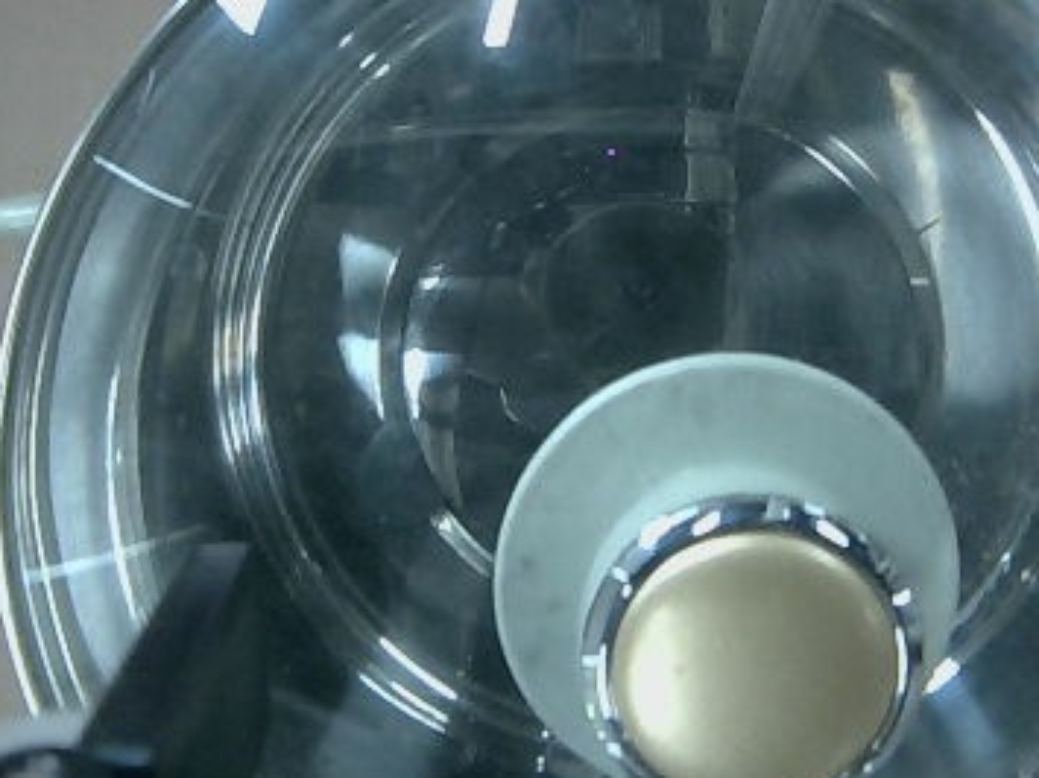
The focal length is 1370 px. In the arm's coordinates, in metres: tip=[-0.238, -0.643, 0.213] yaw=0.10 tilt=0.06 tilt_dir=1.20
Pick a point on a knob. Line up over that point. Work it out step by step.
Knob: pixel (750, 650)
Spot straight below the gripper: (657, 521)
Gap right in the picture ≈ 0.012 m
Gap up in the picture ≈ -0.015 m
Picture right, in the arm's axes = (cos(yaw), sin(yaw)) = (cos(0.10), sin(0.10)) = (0.995, 0.100)
Picture up, in the arm's axes = (-sin(yaw), cos(yaw)) = (-0.100, 0.995)
Move = gap right * picture right + gap up * picture up = 0.012 * (0.995, 0.100) + (-0.015) * (-0.100, 0.995) = (0.013, -0.014) m
Target = tip + move = (-0.238, -0.643) + (0.013, -0.014) = (-0.225, -0.657) m
Distance to move = sqrt(0.013^2 + (-0.014)^2) = 0.019 m
Lined up to begin with (within 0.02 m)? 0.019 < 0.02, so yes
